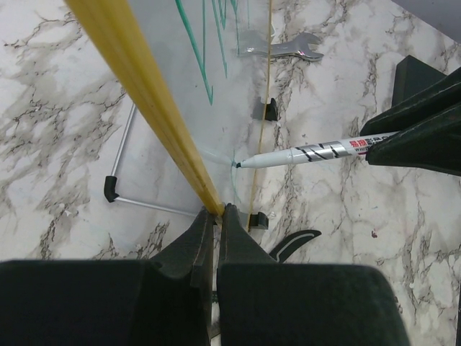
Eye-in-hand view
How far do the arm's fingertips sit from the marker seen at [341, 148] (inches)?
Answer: Roughly 3.0in.
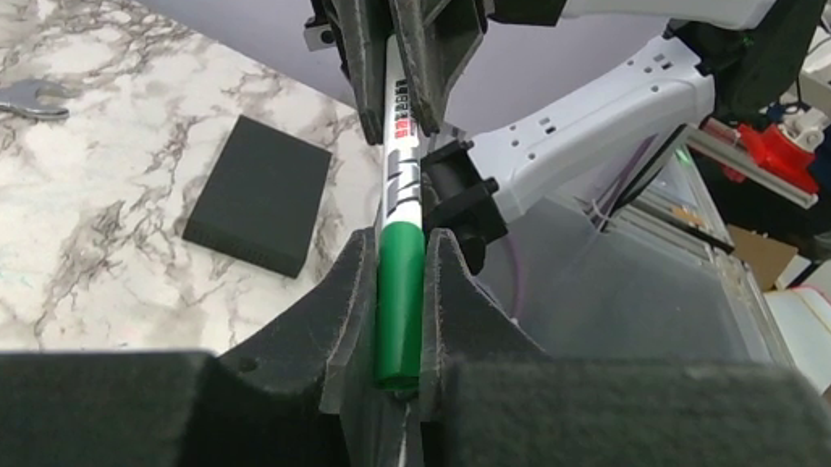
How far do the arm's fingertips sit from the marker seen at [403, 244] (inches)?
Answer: Roughly 0.2in.
